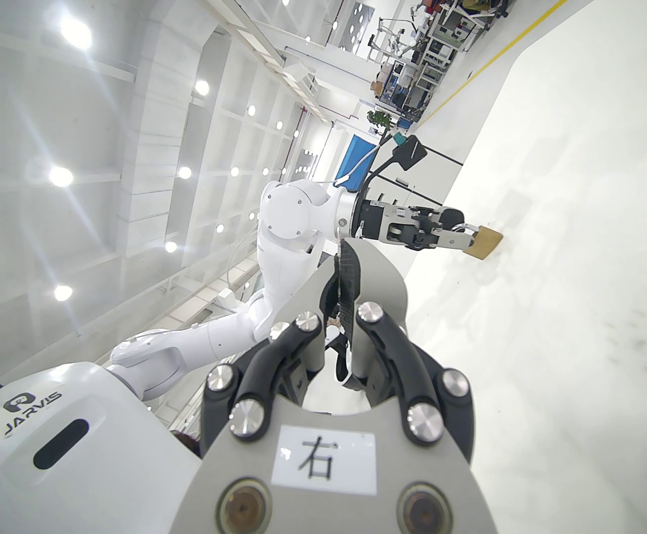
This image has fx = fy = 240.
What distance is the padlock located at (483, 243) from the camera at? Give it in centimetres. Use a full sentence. The padlock located at (483, 243) appears at a camera distance of 32.7 centimetres.
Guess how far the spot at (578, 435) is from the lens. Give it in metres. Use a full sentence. The spot at (578, 435) sits 0.143 metres from the camera.
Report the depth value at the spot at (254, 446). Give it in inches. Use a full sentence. The range from the camera to the spot at (254, 446) is 2.1 inches.
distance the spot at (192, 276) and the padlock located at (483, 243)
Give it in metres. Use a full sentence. A string stretched from the spot at (192, 276) to the padlock located at (483, 243) would measure 5.437 metres.
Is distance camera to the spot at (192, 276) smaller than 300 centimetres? No.
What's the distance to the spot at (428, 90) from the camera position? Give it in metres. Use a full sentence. The spot at (428, 90) lies at roughly 4.784 metres from the camera.
